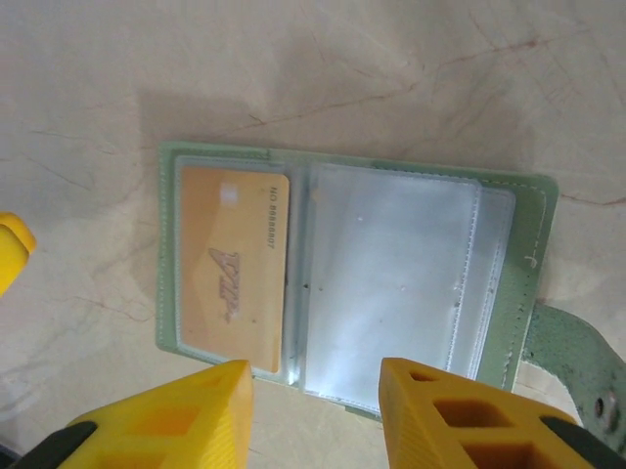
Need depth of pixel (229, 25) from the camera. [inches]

Somewhere near 6.0 inches.

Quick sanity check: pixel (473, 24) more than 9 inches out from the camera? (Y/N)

N

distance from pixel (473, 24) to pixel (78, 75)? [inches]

~7.3 inches

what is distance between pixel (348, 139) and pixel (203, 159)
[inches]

Straight line: 2.6 inches.

